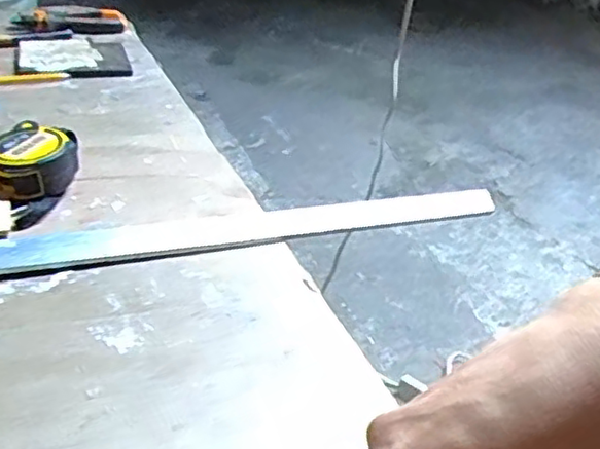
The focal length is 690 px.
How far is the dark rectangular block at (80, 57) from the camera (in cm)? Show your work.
Edges: (14, 58), (128, 58)
Real size ≈ 14.1 cm
Size in the image = 128 - 14 = 114 px
Depth = focal length · real size / size in the image = 690 · 14.1 / 114 = 85.3 cm
